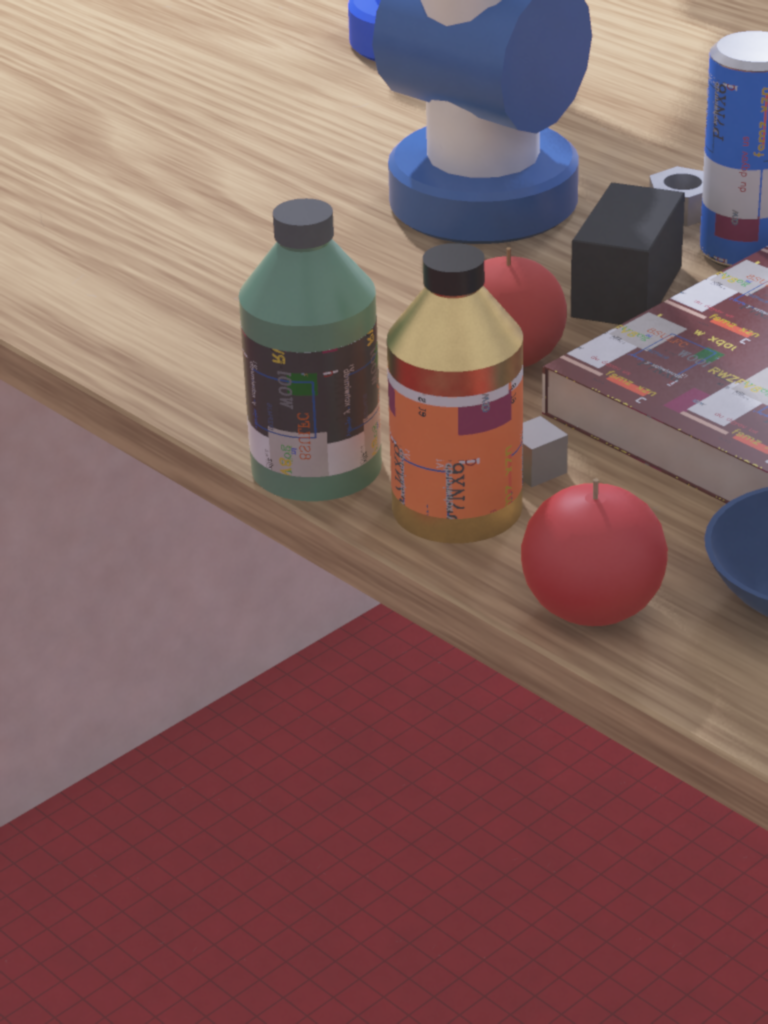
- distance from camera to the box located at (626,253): 4.3 feet.
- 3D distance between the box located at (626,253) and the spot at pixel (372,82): 1.3 feet.
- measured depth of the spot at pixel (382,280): 4.6 feet.
